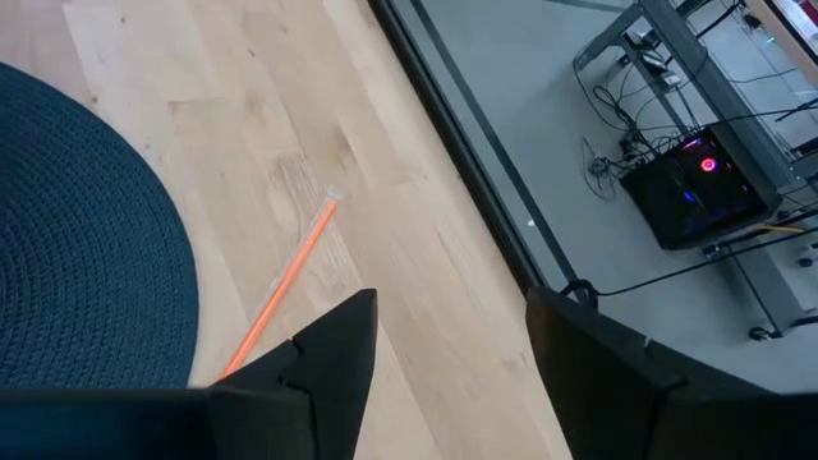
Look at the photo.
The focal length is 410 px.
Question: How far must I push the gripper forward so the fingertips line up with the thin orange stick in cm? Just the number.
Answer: 25.0

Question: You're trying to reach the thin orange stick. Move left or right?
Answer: left

